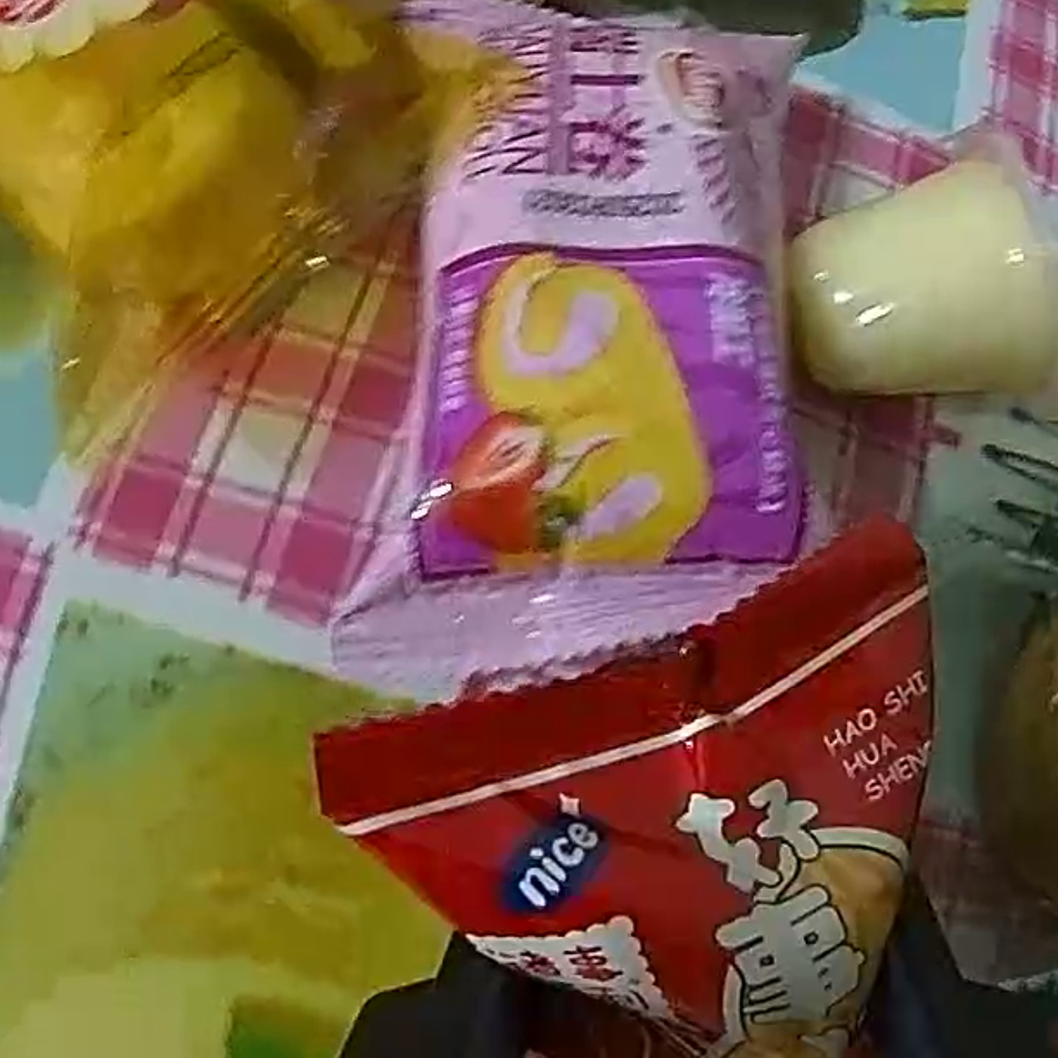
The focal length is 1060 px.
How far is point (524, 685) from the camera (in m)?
0.096
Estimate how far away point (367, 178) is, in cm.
12.6
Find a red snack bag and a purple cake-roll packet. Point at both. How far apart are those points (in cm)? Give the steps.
Red snack bag: at (676, 835), depth ≈ 9.8 cm
Purple cake-roll packet: at (600, 462), depth ≈ 11.7 cm
Gap across the image ≈ 3.9 cm
Depth gap = 11.7 - 9.8 = 1.9 cm
Straight-line distance = √(gap across the image² + depth gap²) = √(3.9² + 1.9²) = 4.3 cm
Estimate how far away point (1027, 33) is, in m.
0.201
